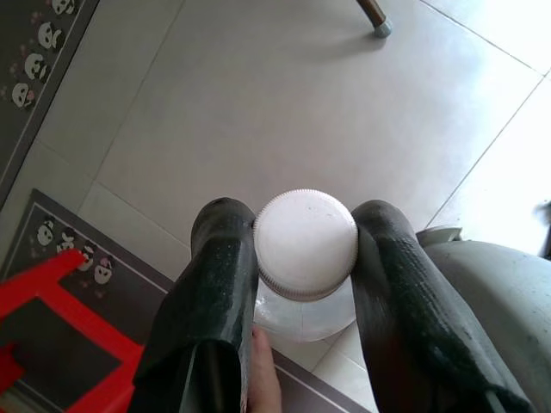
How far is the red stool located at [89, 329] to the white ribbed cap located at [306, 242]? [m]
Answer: Approximately 0.676 m.
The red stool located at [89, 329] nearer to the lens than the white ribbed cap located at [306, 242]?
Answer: No.
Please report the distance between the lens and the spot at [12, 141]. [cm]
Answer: Approximately 75.2 cm.
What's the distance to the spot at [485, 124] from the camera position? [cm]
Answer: Approximately 59.3 cm.
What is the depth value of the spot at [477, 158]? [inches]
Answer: Approximately 23.7 in.
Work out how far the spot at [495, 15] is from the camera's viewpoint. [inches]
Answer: Approximately 22.4 in.
